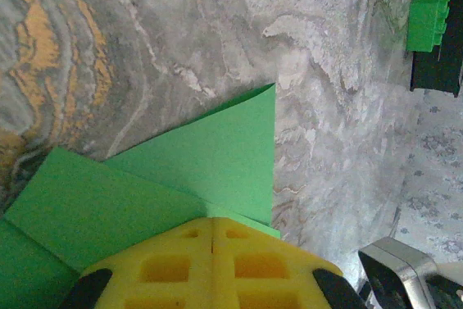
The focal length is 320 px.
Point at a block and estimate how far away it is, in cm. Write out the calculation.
Position in the image: (428, 15)
Edges: (409, 13), (445, 19)
Size in pixels = sqrt((445 - 409)^2 + (19 - 13)^2) = 36 px
Actual size ≈ 2.8 cm
Depth = focal length * actual size / size in pixels = 320 * 2.8 / 36 = 24.9 cm
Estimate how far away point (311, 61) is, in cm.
13.3
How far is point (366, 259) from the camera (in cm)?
20.1
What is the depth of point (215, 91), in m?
0.088
